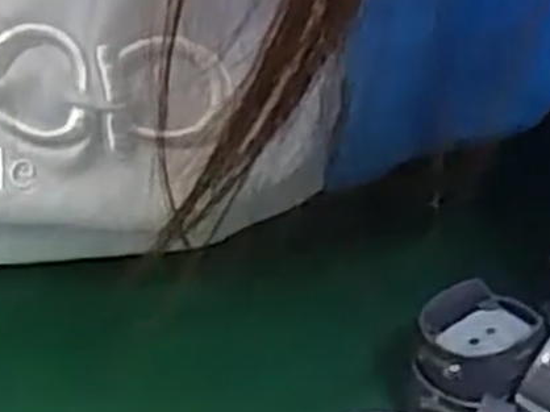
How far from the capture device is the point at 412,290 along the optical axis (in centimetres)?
26.8

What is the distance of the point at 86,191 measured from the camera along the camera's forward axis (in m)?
0.236

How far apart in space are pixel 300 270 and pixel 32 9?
0.321 ft

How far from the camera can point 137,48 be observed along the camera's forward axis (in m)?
0.210

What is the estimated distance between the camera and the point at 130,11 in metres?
0.204

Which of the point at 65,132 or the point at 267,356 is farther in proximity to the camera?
the point at 267,356

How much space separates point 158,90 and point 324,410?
0.289 feet

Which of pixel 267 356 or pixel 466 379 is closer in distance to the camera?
pixel 466 379

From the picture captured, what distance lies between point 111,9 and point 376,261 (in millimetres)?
103

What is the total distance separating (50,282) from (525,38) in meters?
0.133

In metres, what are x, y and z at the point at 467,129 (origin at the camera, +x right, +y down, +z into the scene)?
(0.047, -0.019, 0.258)

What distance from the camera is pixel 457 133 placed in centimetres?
26.1

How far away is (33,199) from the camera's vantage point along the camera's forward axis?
0.238 m

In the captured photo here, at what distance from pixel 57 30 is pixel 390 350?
0.112 m

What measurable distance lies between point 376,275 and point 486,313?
3.2 centimetres

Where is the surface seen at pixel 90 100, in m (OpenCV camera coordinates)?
(-0.039, -0.022, 0.219)

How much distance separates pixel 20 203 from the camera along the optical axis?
0.238 metres

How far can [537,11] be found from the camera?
0.208 m

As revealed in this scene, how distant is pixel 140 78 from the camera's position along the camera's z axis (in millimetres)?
213

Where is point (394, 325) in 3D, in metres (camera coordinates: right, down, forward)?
(0.030, 0.030, 0.263)
